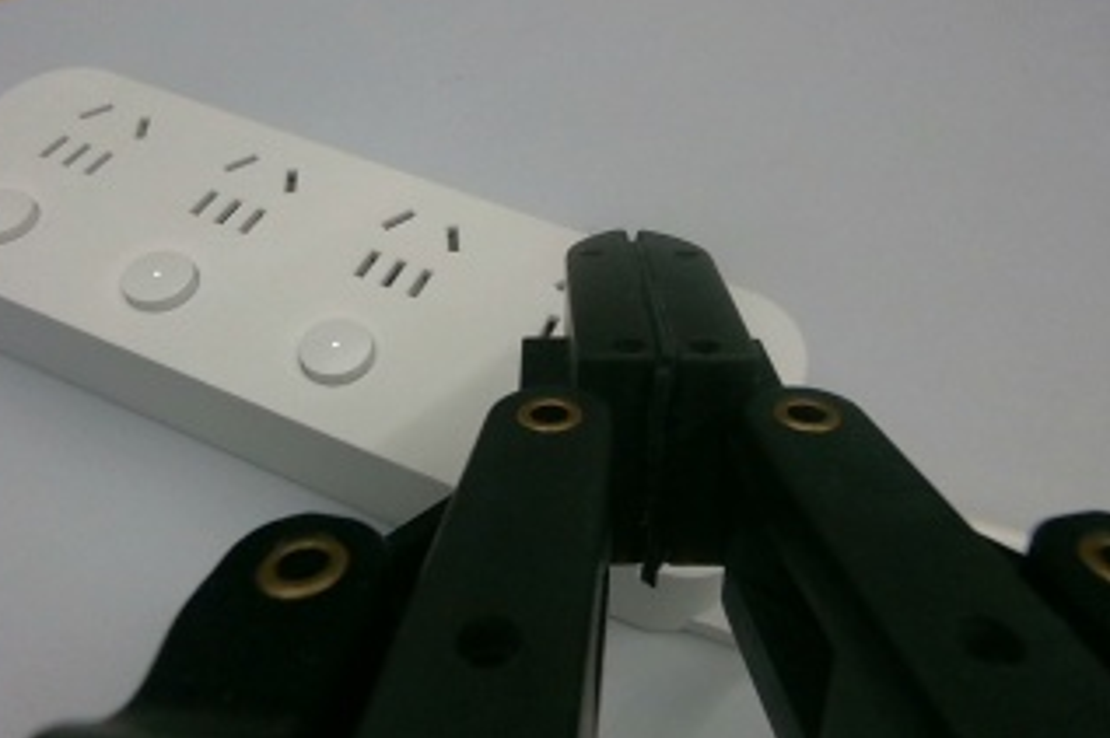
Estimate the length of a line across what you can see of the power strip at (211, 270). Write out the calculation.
Physical span: about 7.3 cm
Edges: (147, 416), (273, 131)
Span in the image = sqrt((273 - 147)^2 + (416 - 131)^2) = 312 px
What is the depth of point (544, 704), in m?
0.048
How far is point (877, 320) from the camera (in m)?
0.206
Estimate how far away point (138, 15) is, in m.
0.270
